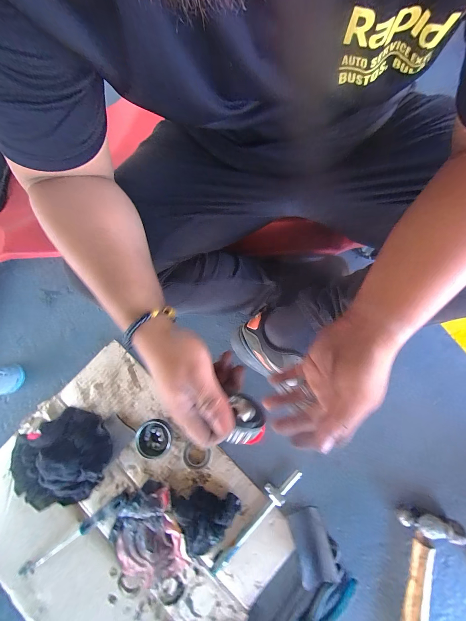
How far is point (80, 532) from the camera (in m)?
0.440
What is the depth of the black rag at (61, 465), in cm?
47.2
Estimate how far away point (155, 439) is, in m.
0.457
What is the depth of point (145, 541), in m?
0.425
